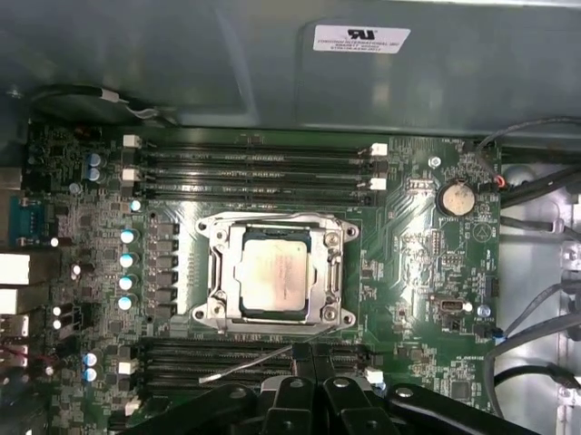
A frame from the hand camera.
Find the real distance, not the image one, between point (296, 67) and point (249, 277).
About 126 mm.
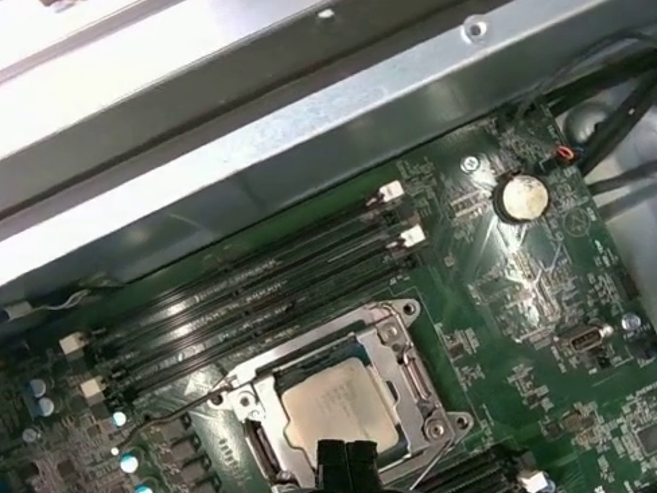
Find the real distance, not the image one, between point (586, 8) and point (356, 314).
About 162 mm.
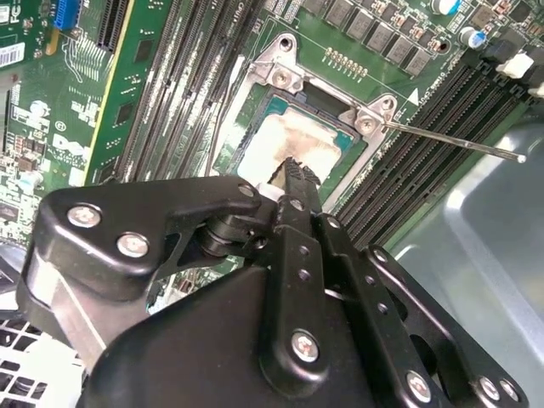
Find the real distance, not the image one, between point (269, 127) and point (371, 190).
About 68 mm.
